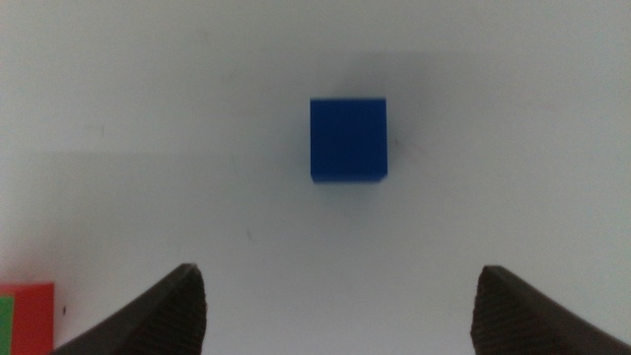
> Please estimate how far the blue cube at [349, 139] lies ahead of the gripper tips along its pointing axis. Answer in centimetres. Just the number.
18.3
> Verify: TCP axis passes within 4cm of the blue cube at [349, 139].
yes
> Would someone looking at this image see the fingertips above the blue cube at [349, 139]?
no
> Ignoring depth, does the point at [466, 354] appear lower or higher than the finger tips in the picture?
lower
